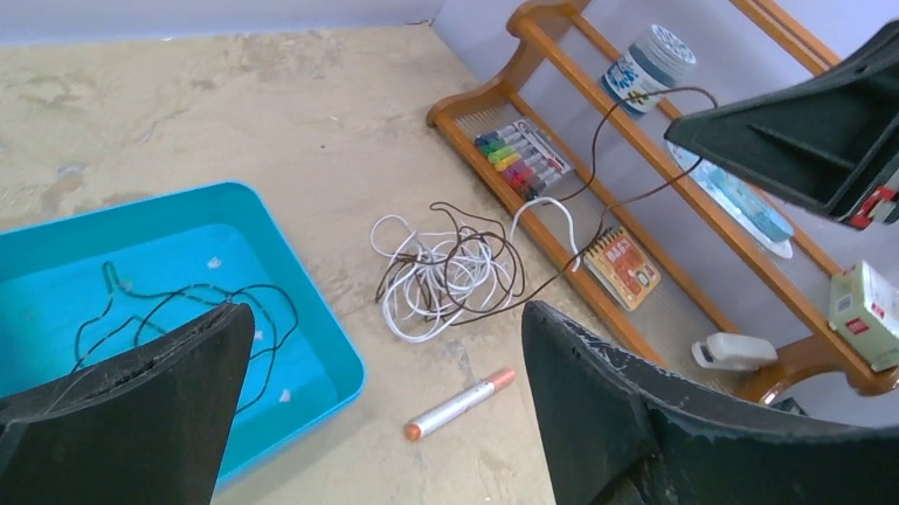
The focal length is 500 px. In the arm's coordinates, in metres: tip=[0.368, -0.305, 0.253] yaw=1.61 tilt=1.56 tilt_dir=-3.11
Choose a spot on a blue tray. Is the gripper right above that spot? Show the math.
Blue tray: at (191, 236)
Spot straight below the gripper: (236, 502)
Gap right in the picture ~ -0.078 m
Gap up in the picture ~ 0.178 m
Picture right, in the arm's axes = (cos(yaw), sin(yaw)) = (cos(1.61), sin(1.61)) = (-0.039, 0.999)
Picture up, in the arm's axes = (-sin(yaw), cos(yaw)) = (-0.999, -0.039)
Move = gap right * picture right + gap up * picture up = -0.078 * (-0.039, 0.999) + 0.178 * (-0.999, -0.039) = (-0.175, -0.085) m
Target = tip + move = (0.368, -0.305) + (-0.175, -0.085) = (0.193, -0.390) m
Length of the move = sqrt((-0.175)**2 + (-0.085)**2) = 0.195 m
Lined up (within 0.02 m)? 0.195 >= 0.02, so no
